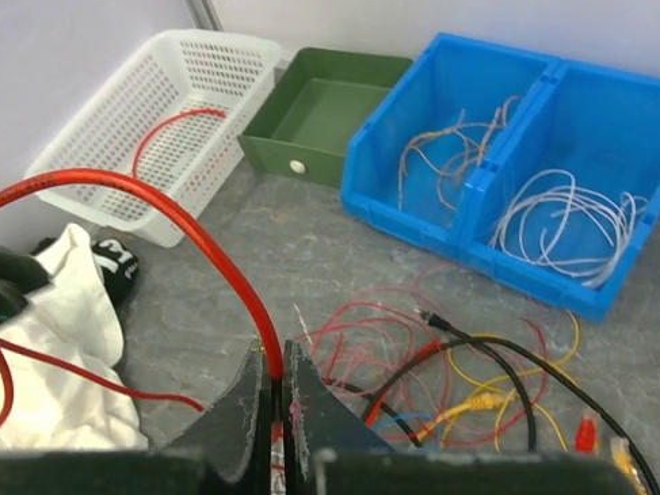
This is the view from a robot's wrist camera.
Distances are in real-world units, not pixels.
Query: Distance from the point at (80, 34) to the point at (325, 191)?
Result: 0.420 m
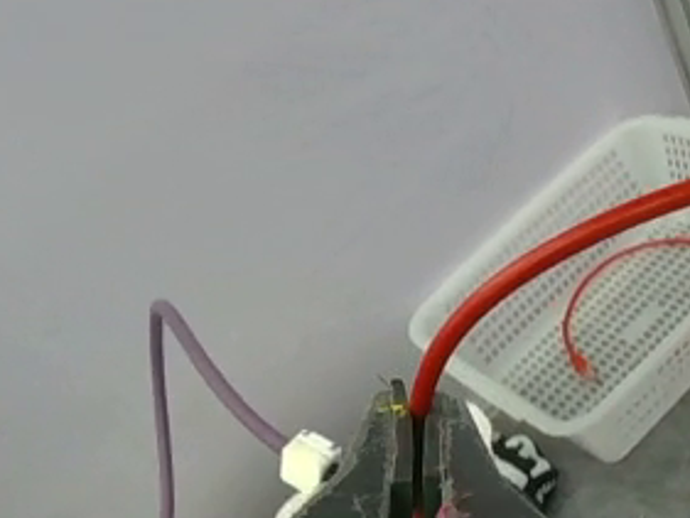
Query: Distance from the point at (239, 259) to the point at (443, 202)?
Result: 0.208 m
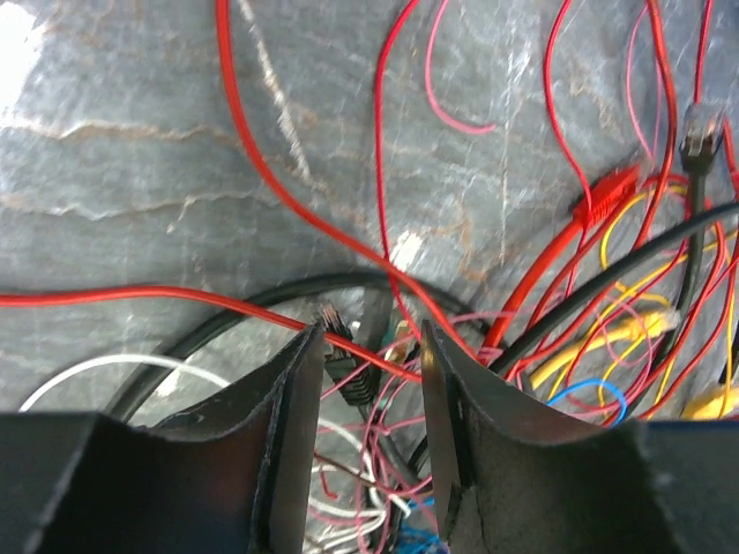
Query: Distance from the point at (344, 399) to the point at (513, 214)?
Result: 0.101 m
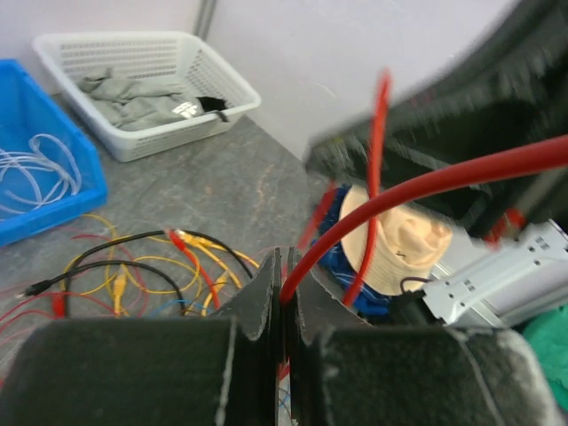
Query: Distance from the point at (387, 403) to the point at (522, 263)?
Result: 0.518 m
